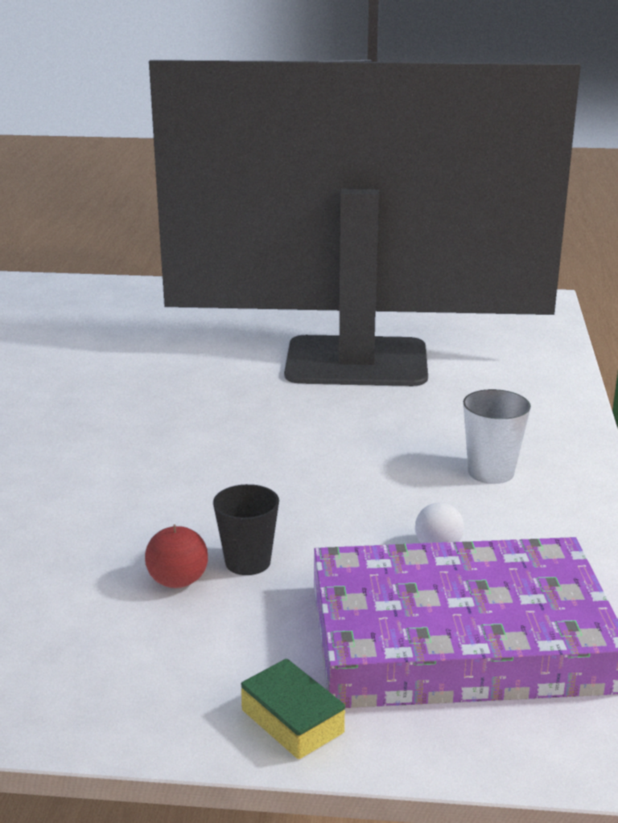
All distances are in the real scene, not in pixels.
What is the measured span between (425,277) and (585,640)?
29.95 inches

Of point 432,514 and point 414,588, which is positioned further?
point 432,514

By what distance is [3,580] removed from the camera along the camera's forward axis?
127.3cm

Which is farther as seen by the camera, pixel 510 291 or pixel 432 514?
pixel 510 291

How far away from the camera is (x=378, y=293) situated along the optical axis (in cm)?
173.5

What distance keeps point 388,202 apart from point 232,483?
49.9cm

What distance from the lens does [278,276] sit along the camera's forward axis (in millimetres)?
1731

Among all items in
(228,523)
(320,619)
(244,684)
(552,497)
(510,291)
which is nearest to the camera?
(244,684)

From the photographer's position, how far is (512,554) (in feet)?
4.01

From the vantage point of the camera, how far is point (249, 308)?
1758 millimetres

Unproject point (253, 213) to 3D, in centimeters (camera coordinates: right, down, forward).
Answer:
(-8.2, -29.4, 168.8)

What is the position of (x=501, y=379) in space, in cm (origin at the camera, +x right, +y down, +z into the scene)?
(29.4, -4.8, 173.6)

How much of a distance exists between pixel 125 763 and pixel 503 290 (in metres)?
0.97

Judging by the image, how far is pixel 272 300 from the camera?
5.739 feet

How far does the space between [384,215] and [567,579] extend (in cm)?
69.6

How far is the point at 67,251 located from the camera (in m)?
4.13

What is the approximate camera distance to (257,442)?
1559mm
